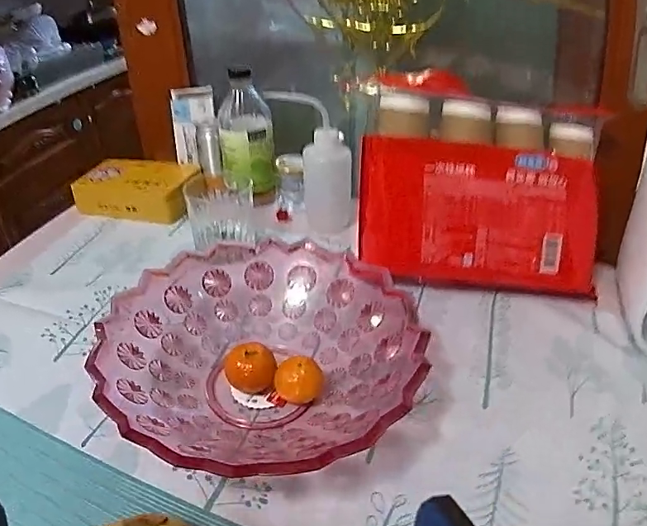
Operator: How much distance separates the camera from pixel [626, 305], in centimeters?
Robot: 52.7 cm
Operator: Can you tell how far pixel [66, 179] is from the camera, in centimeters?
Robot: 158.2 cm
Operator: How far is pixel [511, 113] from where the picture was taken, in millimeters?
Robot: 521 mm
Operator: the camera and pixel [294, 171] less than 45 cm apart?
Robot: no
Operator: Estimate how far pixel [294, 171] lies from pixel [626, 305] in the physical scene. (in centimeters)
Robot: 45.9 cm
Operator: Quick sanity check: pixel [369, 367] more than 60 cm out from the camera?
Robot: no
